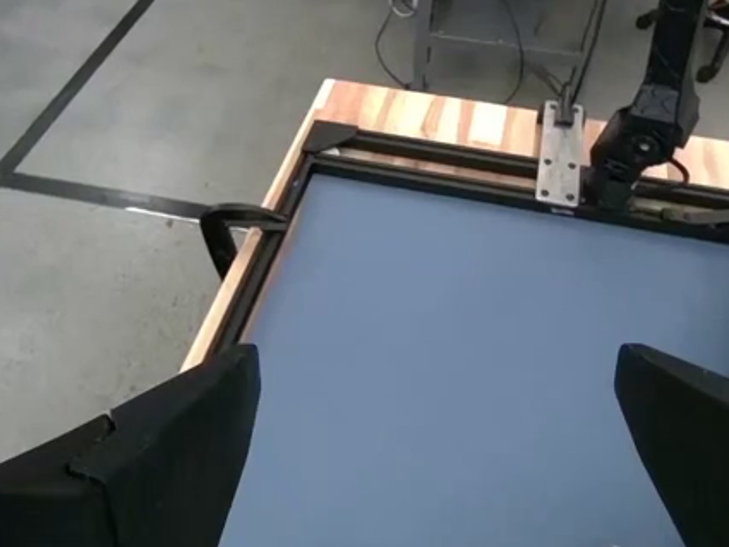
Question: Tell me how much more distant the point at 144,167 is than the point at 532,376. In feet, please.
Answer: 4.2

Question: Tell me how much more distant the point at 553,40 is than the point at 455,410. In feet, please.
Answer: 4.1

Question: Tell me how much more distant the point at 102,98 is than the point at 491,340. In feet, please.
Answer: 4.8

